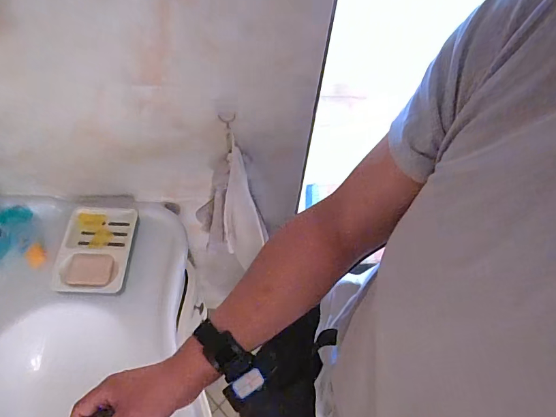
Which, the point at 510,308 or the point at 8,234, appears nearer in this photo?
the point at 510,308

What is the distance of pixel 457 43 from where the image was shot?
0.852 ft

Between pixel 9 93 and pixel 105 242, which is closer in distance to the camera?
pixel 9 93

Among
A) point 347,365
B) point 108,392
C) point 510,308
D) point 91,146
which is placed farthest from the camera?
point 91,146

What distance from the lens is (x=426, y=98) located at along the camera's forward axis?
28.7cm

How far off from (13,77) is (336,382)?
0.584 m

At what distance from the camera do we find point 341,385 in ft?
1.249

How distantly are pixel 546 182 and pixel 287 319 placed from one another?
31.8 centimetres

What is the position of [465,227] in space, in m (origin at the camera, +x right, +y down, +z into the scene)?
(0.119, 0.013, 0.245)

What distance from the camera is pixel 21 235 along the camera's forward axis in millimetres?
745

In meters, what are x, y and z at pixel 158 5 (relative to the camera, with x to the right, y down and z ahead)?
(-0.137, -0.232, 0.430)

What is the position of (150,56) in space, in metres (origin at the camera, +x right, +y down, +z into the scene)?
(-0.167, -0.198, 0.491)

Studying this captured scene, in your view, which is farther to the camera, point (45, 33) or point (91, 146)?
point (91, 146)

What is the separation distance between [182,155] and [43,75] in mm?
239

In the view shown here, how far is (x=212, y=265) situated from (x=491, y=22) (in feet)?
3.333

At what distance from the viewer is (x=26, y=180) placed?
724 mm

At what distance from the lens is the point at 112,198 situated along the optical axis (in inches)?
31.10

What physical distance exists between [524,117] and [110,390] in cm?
46.2

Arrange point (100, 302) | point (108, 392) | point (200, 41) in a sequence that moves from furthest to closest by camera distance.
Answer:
1. point (100, 302)
2. point (200, 41)
3. point (108, 392)

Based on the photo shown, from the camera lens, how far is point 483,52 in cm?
24.2

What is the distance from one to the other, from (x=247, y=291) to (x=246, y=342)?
0.068 meters

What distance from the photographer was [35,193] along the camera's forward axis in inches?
29.86

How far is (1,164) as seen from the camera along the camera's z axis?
67.9 cm
